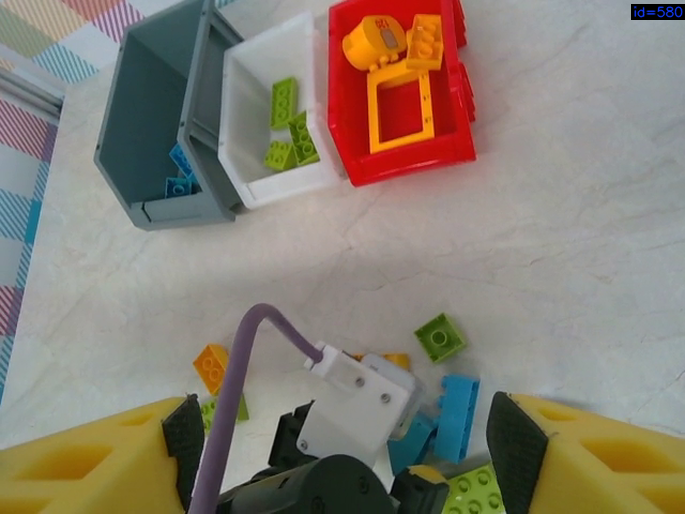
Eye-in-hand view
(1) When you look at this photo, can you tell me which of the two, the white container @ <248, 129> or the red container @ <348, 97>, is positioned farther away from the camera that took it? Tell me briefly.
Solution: My answer is the white container.
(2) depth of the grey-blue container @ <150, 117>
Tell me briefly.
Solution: Looks like 552 mm.
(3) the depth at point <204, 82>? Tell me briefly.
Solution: Maybe 453 mm.
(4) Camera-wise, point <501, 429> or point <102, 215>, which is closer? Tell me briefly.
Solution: Point <501, 429> is nearer.
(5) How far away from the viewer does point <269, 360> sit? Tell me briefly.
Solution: I'd estimate 448 mm.
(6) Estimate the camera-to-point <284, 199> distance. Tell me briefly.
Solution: Roughly 491 mm from the viewpoint.
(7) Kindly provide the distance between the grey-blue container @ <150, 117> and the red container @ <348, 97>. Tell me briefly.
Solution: About 299 mm, straight-line.
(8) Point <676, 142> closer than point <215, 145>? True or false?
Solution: true
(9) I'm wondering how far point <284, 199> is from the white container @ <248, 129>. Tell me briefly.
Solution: 91 mm or so.
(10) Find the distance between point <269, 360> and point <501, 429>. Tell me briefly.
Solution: Best guess: 384 mm.
